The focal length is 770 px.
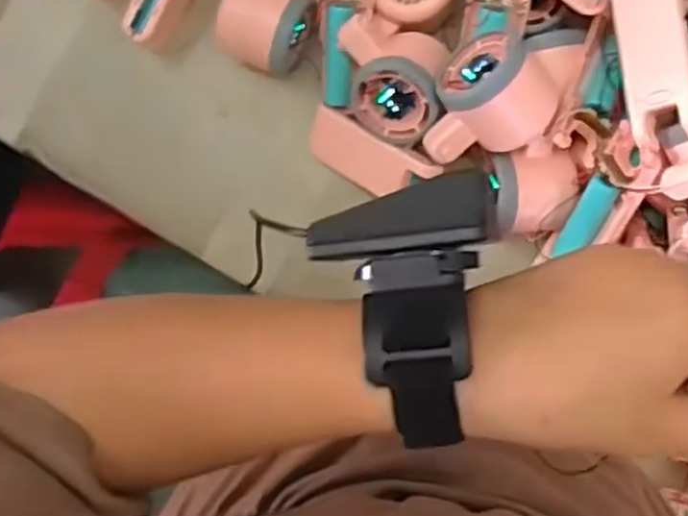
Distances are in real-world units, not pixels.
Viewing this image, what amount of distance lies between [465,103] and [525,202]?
7.9 cm

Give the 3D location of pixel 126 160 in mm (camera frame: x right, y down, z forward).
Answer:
(-158, -72, 561)

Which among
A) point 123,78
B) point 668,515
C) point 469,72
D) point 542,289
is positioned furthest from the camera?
point 123,78

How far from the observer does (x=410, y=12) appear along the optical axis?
1.615 feet

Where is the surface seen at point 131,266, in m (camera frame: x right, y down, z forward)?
(-0.320, 0.011, 1.173)

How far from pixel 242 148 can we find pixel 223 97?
0.131 feet

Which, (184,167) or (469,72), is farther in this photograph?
(184,167)

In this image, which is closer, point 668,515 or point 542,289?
point 542,289

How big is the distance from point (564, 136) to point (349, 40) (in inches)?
5.76

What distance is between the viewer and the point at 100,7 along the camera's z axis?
0.55 m

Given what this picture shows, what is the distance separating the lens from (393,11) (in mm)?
494

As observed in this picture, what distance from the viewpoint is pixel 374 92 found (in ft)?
1.57

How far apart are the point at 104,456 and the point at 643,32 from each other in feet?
1.15

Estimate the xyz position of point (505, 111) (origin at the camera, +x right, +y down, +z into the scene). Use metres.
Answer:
(0.099, -0.090, 0.460)

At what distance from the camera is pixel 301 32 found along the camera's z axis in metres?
0.52

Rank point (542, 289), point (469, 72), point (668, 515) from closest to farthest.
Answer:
1. point (542, 289)
2. point (668, 515)
3. point (469, 72)

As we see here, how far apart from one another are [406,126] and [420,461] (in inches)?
8.44

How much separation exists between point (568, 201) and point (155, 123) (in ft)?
0.98

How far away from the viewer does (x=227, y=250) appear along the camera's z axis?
56.3cm

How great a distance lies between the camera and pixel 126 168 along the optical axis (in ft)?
1.84

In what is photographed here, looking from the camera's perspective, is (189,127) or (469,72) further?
(189,127)

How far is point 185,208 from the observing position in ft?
1.85

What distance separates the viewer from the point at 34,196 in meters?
1.02
